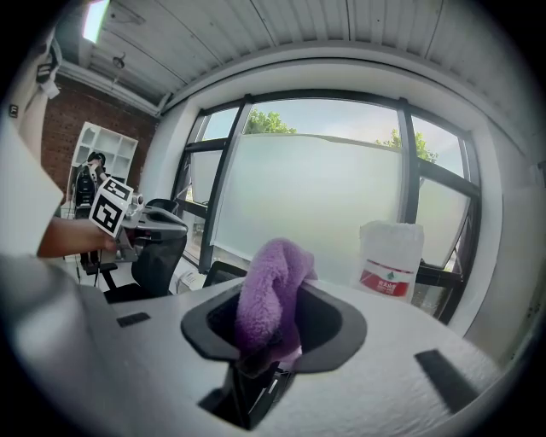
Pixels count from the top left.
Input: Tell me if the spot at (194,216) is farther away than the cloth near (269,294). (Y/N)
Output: Y.
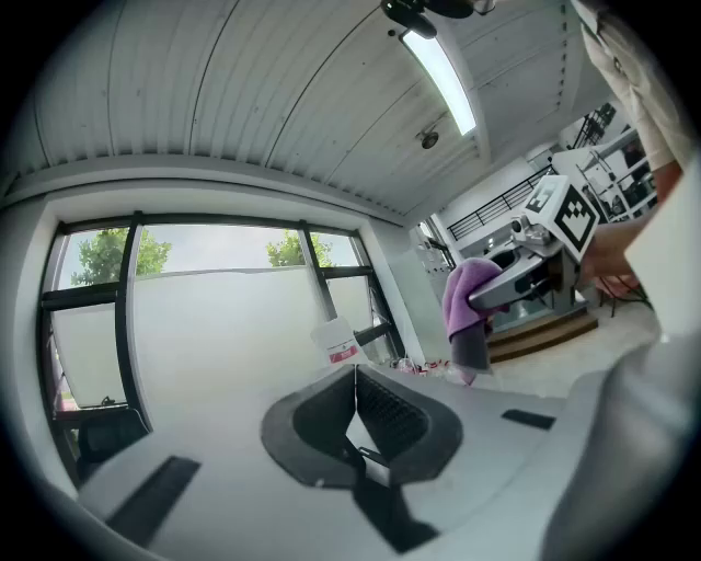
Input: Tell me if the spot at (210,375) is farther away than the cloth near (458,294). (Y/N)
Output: Y.
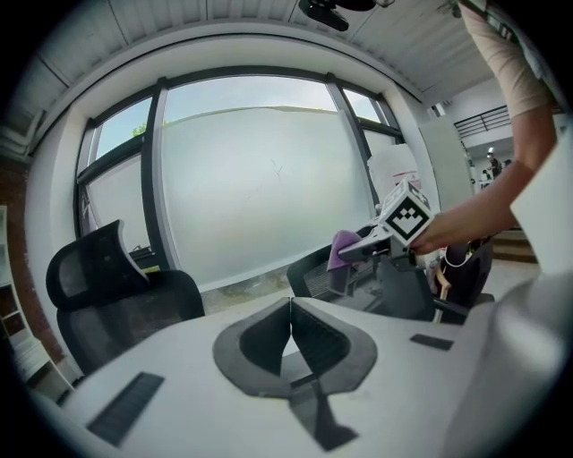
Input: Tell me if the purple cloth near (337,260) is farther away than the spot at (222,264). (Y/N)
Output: N.
